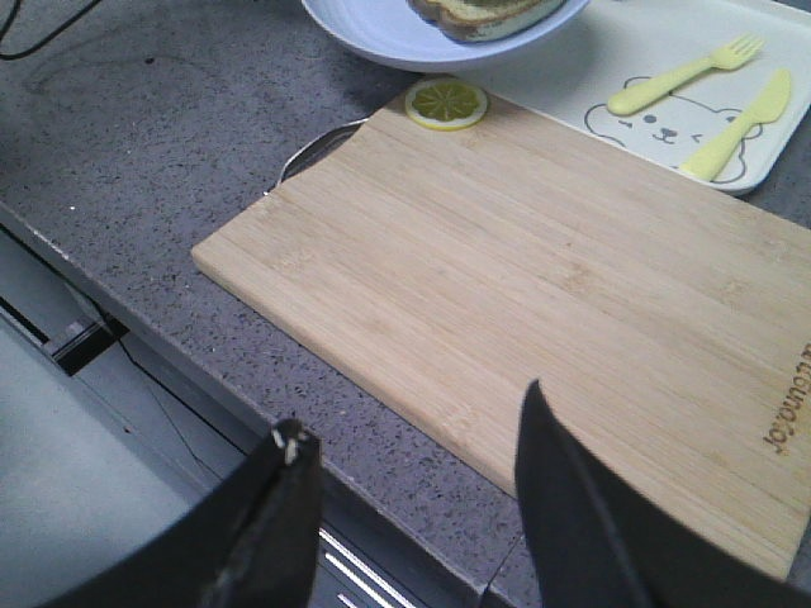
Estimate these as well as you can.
1. Measured only along the gripper's pointing direction, how far away from the fingertips is the knife at pixel [705, 164]?
12.8 inches
2. In the left-right direction, how far is the knife at pixel [705, 164] from the fingers?
right: 7.7 inches
